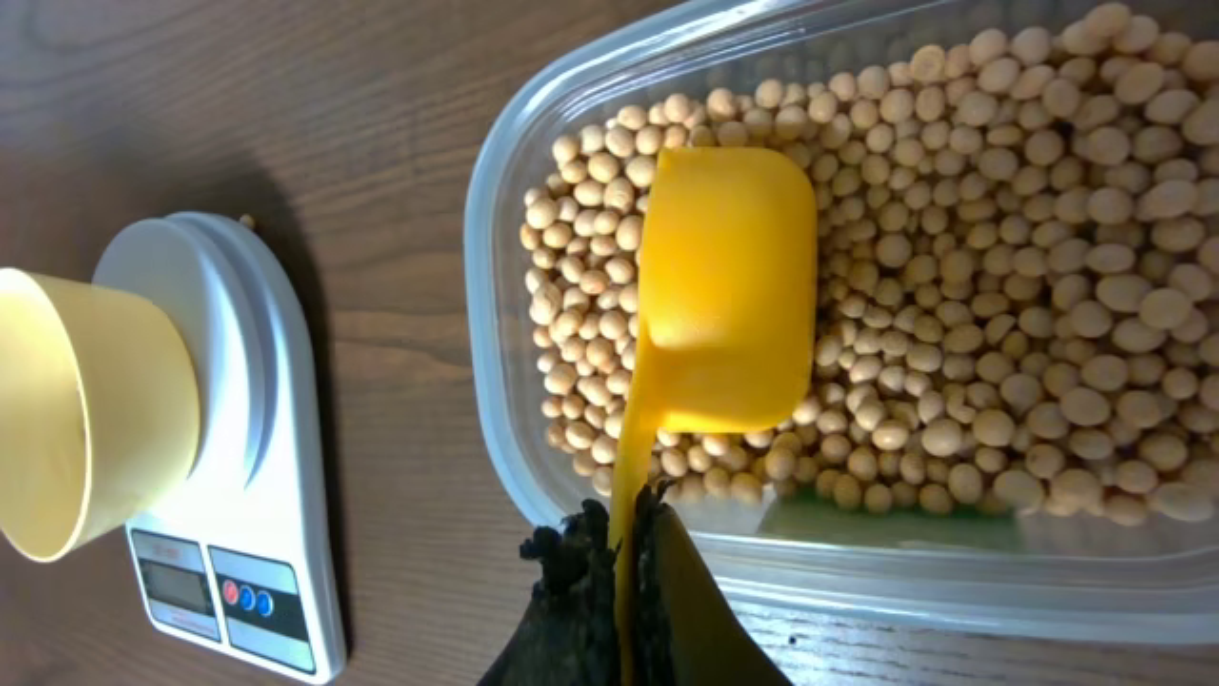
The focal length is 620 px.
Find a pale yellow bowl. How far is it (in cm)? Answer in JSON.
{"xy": [99, 391], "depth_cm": 22.4}
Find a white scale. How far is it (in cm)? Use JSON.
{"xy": [231, 540], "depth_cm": 29.2}
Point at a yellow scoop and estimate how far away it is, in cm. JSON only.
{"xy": [730, 225], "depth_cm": 12.0}
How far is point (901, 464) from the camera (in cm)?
13.0
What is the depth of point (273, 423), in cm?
26.8
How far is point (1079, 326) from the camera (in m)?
0.11
